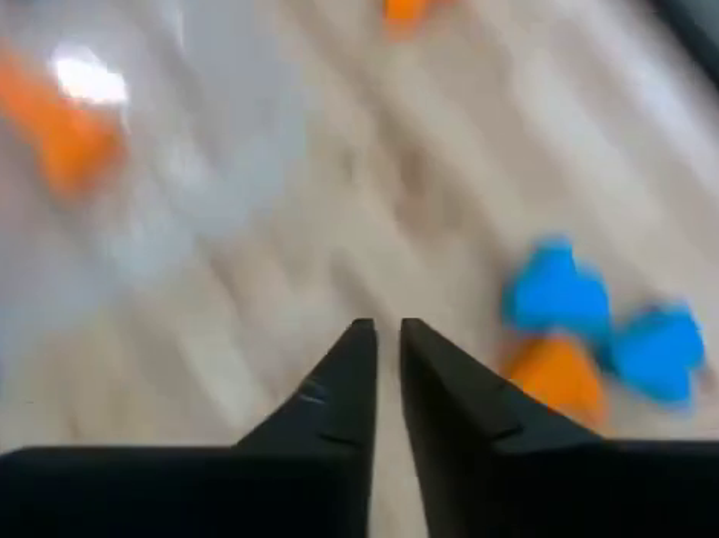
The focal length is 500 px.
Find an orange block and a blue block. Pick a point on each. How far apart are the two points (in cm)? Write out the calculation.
Orange block: pixel (554, 372), depth ≈ 32.2 cm
Blue block: pixel (554, 300), depth ≈ 32.8 cm
Difference across the image ≈ 4.6 cm
Depth difference = 32.8 - 32.2 = 0.6 cm
Straight-line distance = sqrt(difference across the image^2 + depth difference^2) = sqrt(4.6^2 + 0.6^2) = 4.6 cm
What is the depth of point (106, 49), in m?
0.379
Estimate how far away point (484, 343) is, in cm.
35.4
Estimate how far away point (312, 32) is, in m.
0.388
